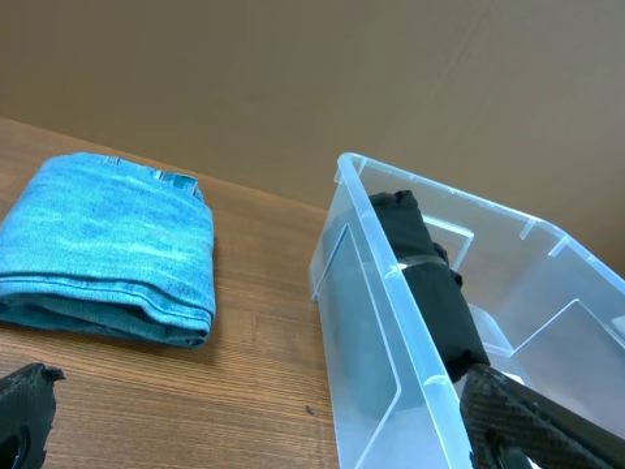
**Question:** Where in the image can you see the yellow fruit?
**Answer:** not in view

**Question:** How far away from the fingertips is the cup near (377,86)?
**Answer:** can't see any cup

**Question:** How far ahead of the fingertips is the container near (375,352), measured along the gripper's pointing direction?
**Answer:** roughly 0.127 m

